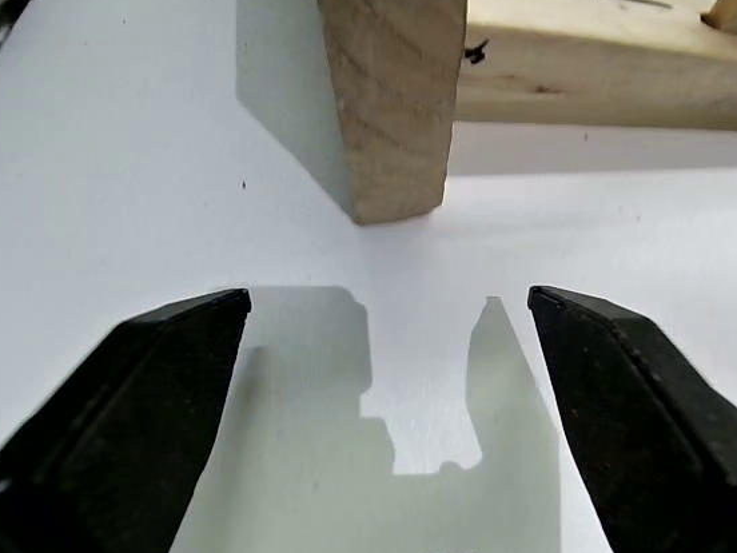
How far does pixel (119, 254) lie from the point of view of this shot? 12.6 cm.
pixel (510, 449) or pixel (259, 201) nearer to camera Pixel (510, 449).
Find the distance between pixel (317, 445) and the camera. 10.4 cm.
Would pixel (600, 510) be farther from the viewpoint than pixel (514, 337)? No.
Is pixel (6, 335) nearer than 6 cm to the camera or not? No.
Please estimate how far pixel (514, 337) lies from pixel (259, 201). 9.2 cm.
